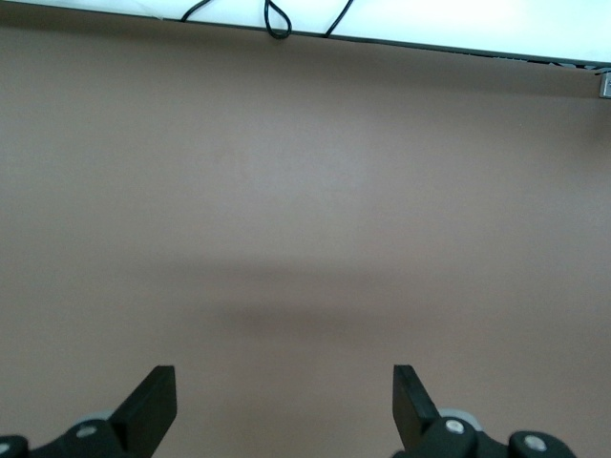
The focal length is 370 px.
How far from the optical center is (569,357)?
60.0 cm

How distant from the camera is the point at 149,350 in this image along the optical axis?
1.908 ft

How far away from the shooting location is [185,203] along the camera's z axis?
0.56 m

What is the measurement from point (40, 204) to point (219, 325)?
0.33 metres

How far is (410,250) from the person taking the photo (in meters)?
0.58

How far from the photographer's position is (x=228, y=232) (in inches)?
22.25

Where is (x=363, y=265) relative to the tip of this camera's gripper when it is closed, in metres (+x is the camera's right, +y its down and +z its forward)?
(0.095, -0.012, 0.411)

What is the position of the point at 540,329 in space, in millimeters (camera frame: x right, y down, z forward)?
(377, 157, 595)

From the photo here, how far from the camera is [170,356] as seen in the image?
0.58 meters

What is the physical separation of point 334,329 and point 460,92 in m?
0.41

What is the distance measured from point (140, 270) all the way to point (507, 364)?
60.4cm

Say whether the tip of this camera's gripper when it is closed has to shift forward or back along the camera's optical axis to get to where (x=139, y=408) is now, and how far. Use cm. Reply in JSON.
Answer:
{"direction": "back", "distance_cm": 4.5}

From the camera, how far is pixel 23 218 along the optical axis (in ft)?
1.82

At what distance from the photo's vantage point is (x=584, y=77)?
1.841 feet

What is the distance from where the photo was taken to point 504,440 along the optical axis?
610 millimetres

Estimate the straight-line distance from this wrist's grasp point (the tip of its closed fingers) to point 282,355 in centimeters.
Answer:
44.3

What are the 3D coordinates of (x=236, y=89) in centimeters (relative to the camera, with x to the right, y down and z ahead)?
(-10.7, -21.4, 54.8)

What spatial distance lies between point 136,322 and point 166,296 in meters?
0.07

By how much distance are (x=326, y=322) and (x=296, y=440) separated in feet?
0.68

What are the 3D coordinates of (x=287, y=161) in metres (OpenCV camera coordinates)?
(-0.031, -0.108, 0.559)

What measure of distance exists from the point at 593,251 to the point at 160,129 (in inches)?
27.58

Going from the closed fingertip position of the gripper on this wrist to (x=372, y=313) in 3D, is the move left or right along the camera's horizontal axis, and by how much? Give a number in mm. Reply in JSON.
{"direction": "right", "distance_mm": 112}
